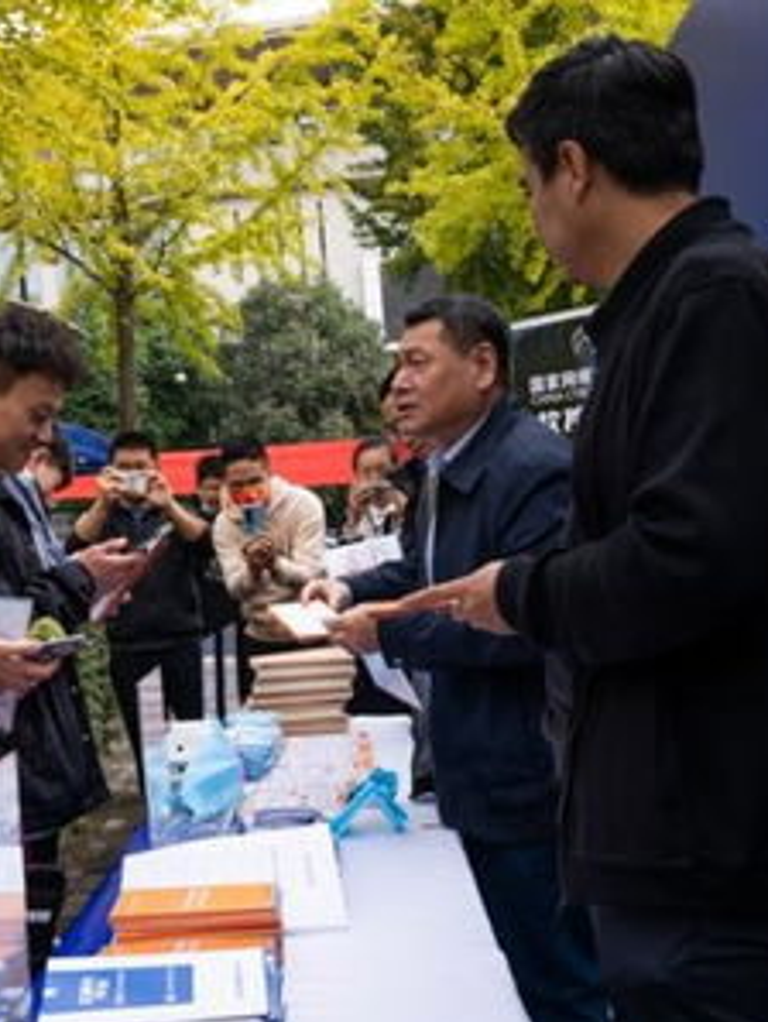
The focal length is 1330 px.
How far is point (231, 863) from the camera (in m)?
2.340
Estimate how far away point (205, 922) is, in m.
1.932
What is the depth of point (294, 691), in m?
3.475
